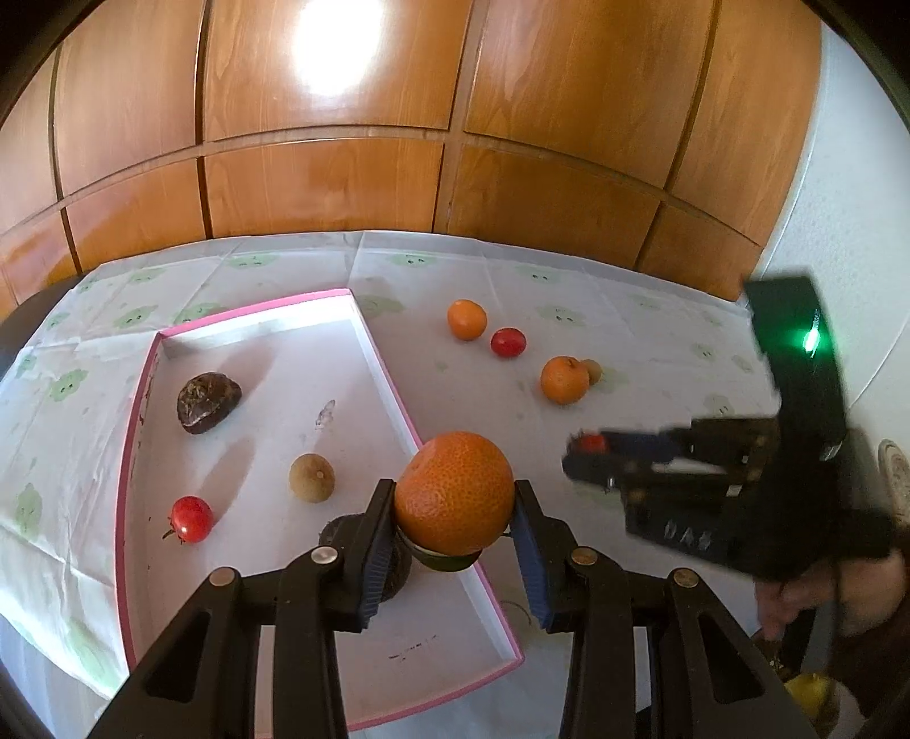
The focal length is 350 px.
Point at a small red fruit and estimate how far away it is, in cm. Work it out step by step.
Location: (507, 342)
Opposite edges: (491, 342), (526, 342)
Size in the image = 526 - 491 = 35 px
Actual size ≈ 3.1 cm
Distance = focal length × actual size / size in the image = 350 × 3.1 / 35 = 31.0 cm
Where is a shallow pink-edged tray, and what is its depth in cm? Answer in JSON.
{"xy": [307, 368], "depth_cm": 25.7}
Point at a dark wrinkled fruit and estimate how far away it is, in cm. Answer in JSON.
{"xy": [210, 396], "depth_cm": 19.1}
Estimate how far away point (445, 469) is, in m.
0.100
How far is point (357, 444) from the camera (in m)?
0.218
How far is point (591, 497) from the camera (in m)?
0.222
